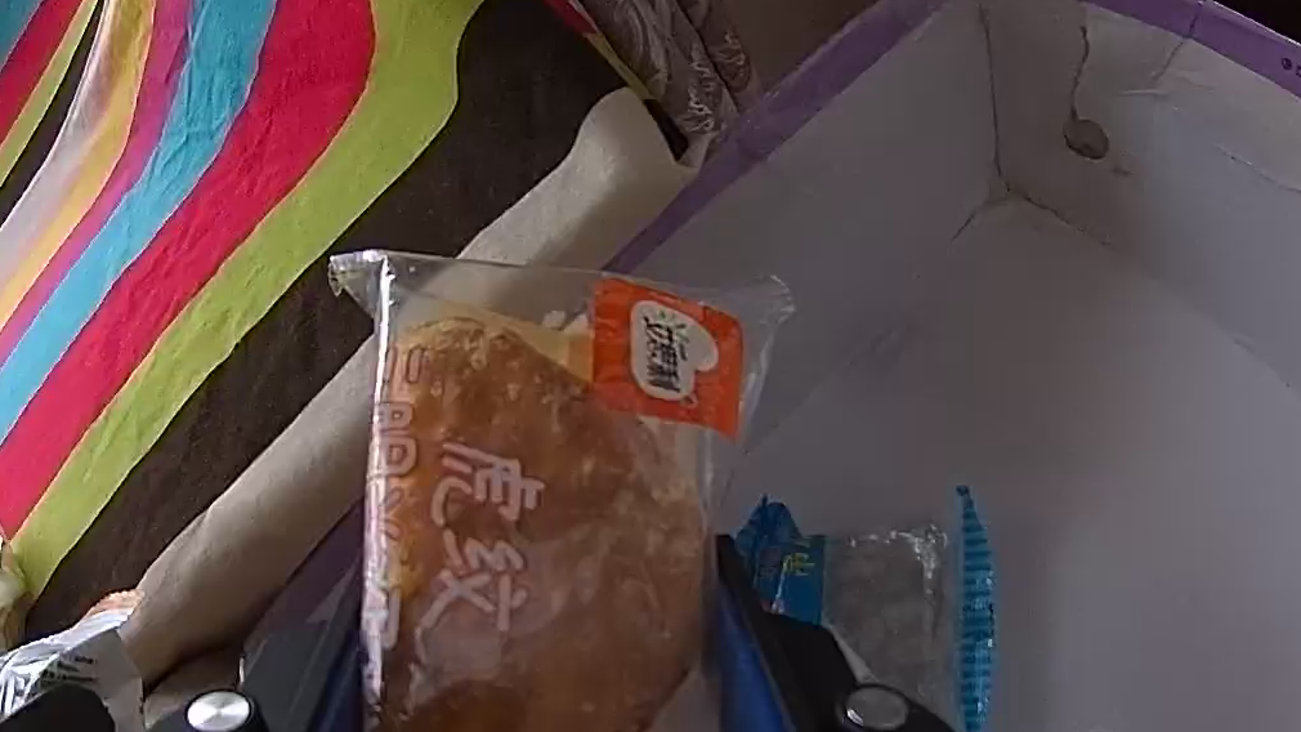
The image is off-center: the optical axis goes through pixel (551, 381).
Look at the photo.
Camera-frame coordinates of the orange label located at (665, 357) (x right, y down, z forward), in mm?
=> (17, -1, 121)
